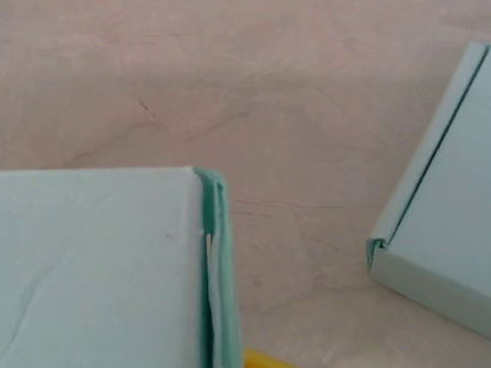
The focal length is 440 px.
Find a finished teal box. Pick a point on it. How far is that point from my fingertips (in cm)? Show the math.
Where the fingertips would meet: pixel (204, 367), depth ≈ 9.3 cm
Finished teal box: pixel (461, 241), depth ≈ 15.5 cm
Forward = object depth − fingertip depth = 15.5 − 9.3 = 6.2 cm
Right of the fingertips ≈ 9.3 cm
Down from the fingertips ≈ -2.2 cm
Total distance = √(forward² + right² + down²) = √(6.2² + 9.3² + (-2.2)²) = 11.4 cm
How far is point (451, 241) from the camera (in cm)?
15.6
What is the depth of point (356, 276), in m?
0.200
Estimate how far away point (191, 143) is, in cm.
25.7
